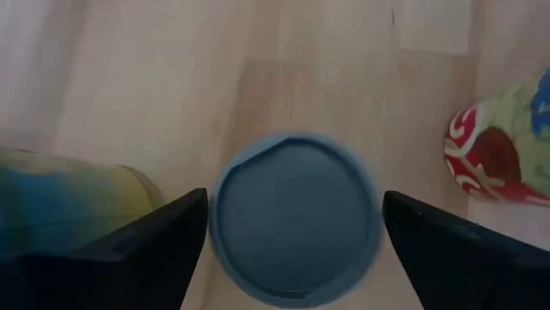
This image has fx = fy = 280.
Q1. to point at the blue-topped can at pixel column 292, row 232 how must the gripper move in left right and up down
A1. left by 4 millimetres / down by 8 millimetres

